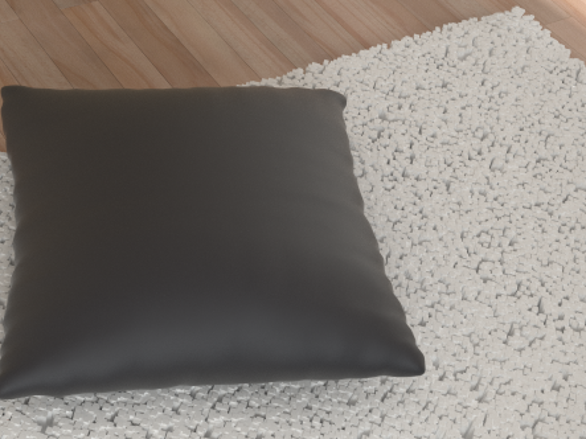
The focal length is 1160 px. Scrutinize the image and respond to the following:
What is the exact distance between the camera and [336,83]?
219cm

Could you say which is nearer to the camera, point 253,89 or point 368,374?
point 368,374

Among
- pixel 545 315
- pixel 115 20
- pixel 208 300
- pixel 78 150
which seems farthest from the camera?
pixel 115 20

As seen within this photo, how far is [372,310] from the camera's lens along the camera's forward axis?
1601mm

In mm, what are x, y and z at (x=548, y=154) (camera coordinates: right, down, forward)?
(460, -120, 2147)

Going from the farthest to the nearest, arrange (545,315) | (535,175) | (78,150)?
1. (535,175)
2. (545,315)
3. (78,150)

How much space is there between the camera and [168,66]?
2183 mm

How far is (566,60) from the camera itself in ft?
7.85

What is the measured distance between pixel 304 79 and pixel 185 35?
0.27 meters

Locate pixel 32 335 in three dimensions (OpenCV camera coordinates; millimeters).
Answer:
(-342, 152, 1510)

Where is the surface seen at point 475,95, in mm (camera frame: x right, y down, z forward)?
(344, -236, 2236)

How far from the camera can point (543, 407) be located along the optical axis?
1726mm

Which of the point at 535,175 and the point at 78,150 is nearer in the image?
the point at 78,150

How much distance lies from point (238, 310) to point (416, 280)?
1.35ft

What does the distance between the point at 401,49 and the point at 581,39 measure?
45 centimetres

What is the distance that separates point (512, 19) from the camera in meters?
2.45

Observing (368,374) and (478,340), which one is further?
(478,340)

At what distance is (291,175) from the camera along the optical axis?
5.60 ft

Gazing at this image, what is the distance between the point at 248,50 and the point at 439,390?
854 millimetres

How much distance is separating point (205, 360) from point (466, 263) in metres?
0.55

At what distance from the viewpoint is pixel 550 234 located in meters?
2.00

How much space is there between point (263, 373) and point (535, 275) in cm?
56

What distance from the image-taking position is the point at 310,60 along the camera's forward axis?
2279mm
